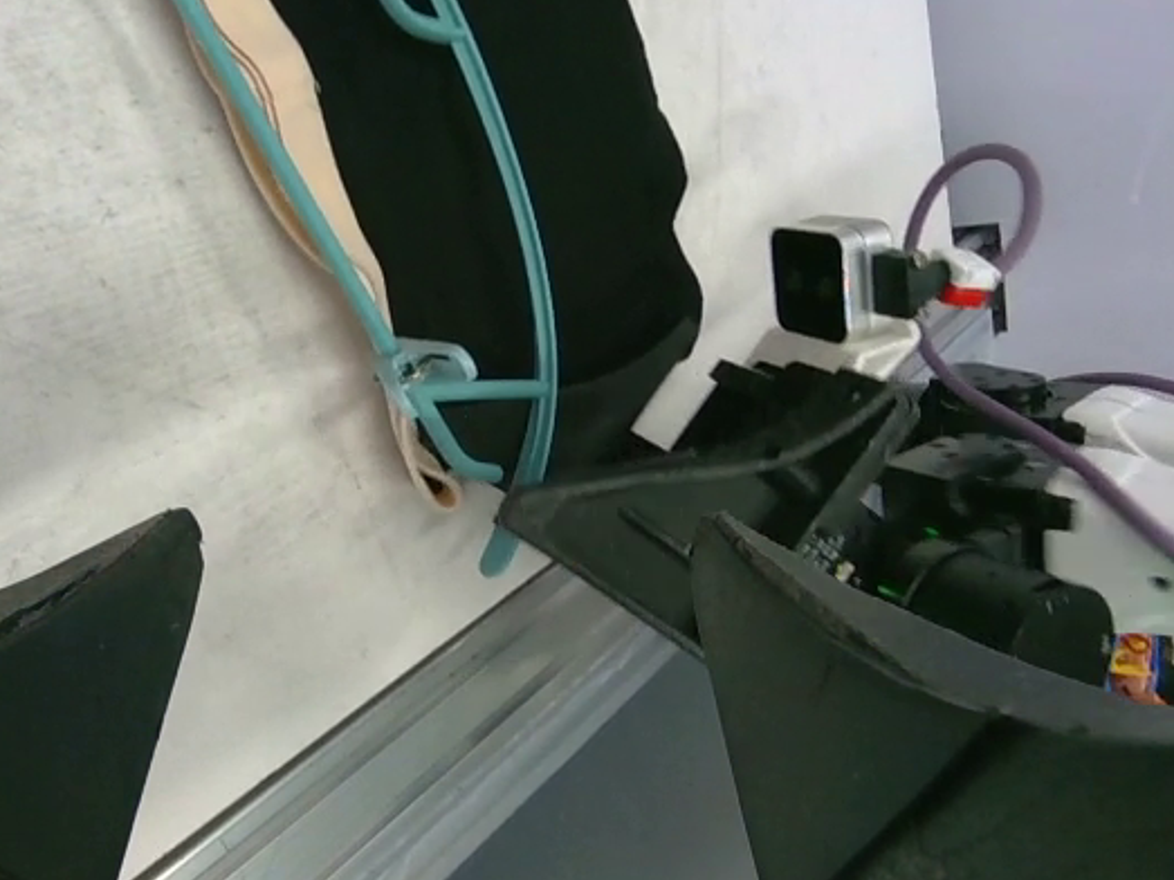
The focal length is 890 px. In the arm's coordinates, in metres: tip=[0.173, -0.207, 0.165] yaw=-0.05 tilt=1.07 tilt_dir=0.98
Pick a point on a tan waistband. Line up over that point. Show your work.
Tan waistband: pixel (290, 102)
Where the gripper would land: (114, 470)
Error right in the image ≈ 0.055 m
Error up in the image ≈ 0.120 m
Image right, in the arm's axes = (cos(yaw), sin(yaw)) = (cos(-0.05), sin(-0.05)) = (0.999, -0.050)
Image up, in the arm's axes = (-sin(yaw), cos(yaw)) = (0.050, 0.999)
Move = error right * image right + error up * image up = 0.055 * (0.999, -0.050) + 0.120 * (0.050, 0.999) = (0.061, 0.117) m
Target = tip + move = (0.173, -0.207) + (0.061, 0.117) = (0.234, -0.090) m
Distance to move = sqrt(0.061^2 + 0.117^2) = 0.132 m
Lined up to begin with (within 0.02 m)? 0.132 >= 0.02, so no
